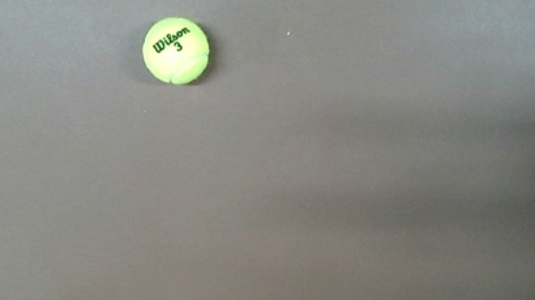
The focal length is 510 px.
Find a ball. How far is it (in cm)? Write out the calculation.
Location: (178, 50)
Edges: (142, 50), (210, 50)
Size in pixels = 210 - 142 = 68 px
Real size ≈ 6.9 cm
Distance = focal length × real size / size in pixels = 510 × 6.9 / 68 = 51.8 cm
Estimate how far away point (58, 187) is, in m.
0.600
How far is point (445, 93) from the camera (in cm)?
57.0
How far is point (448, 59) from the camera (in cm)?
56.2
